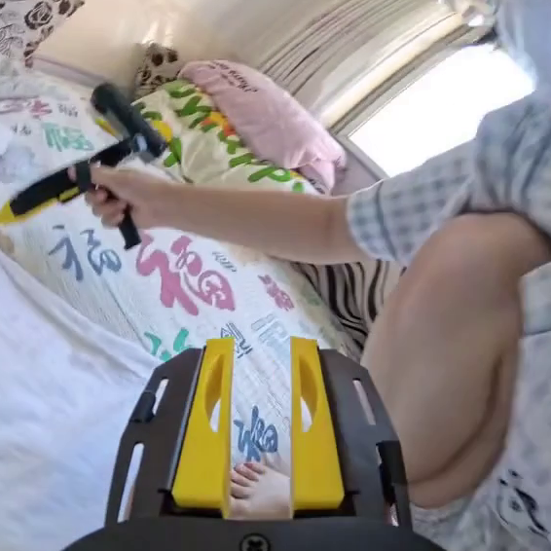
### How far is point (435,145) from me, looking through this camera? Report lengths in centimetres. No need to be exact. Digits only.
167

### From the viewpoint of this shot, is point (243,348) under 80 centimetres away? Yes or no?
yes

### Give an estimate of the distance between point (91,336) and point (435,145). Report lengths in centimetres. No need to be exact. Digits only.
219

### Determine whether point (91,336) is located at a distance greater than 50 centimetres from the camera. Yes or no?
no

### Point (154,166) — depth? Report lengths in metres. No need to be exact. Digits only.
0.89

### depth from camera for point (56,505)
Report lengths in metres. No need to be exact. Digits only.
0.13

